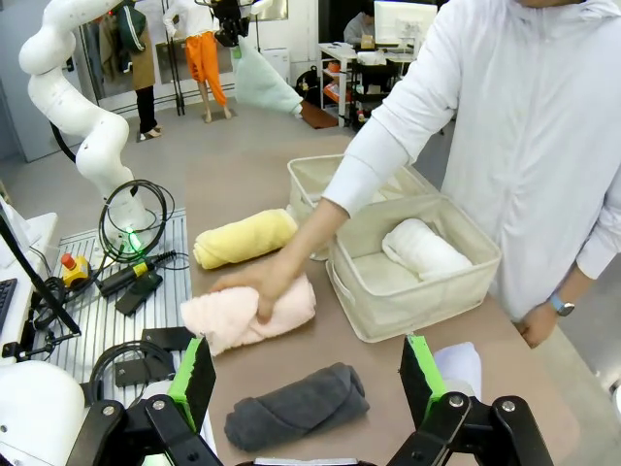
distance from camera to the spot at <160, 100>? Maybe 389 centimeters.
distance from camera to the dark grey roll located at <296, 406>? Maybe 46 centimeters.
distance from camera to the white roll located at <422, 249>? Maybe 68 centimeters.
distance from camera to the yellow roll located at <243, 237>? Maybe 73 centimeters.
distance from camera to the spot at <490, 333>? Maybe 61 centimeters.
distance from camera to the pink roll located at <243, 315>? Maybe 57 centimeters.
